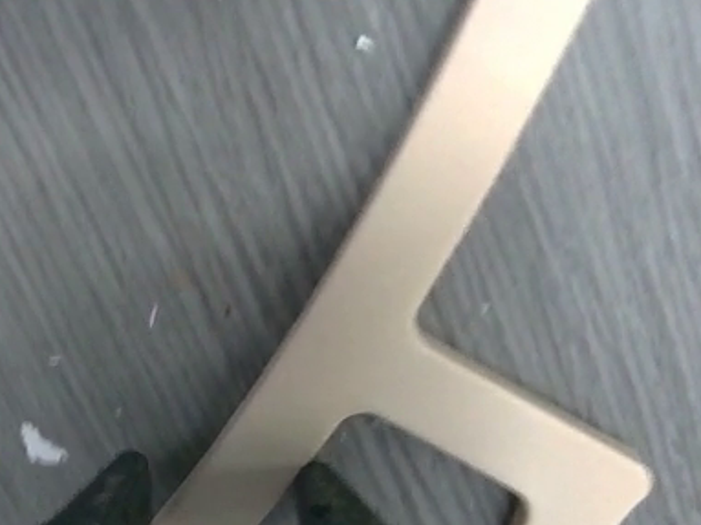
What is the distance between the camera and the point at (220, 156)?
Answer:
Roughly 11.8 centimetres.
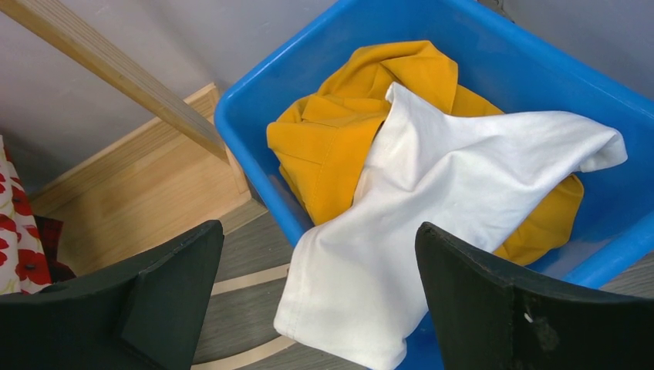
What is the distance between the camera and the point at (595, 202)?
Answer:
Roughly 33.4 centimetres.
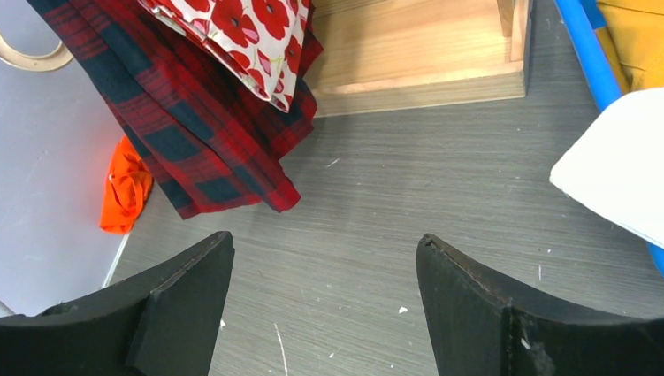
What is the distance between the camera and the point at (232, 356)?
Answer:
Roughly 53.6 centimetres.
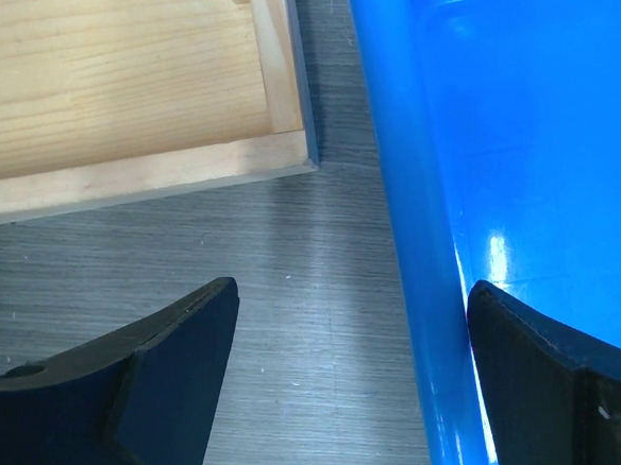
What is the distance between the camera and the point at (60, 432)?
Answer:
Roughly 6.6 centimetres.
